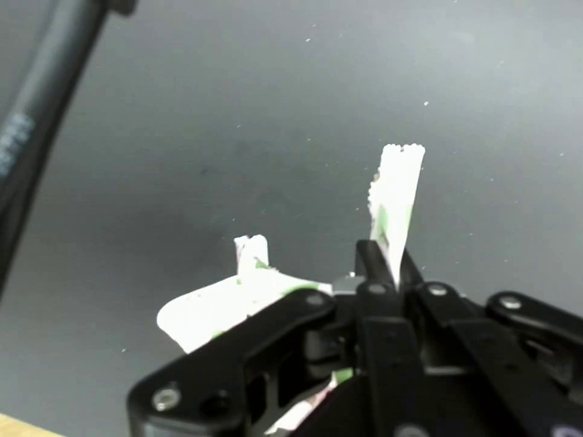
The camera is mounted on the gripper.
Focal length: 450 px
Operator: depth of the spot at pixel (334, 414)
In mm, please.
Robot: Approx. 84 millimeters
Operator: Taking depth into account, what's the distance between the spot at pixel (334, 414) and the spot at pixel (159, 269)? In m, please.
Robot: Approx. 0.391 meters
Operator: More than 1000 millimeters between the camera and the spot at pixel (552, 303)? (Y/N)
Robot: N
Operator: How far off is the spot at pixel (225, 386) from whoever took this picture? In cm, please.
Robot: Approx. 8.9 centimeters
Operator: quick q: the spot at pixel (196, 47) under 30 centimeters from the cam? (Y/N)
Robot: N
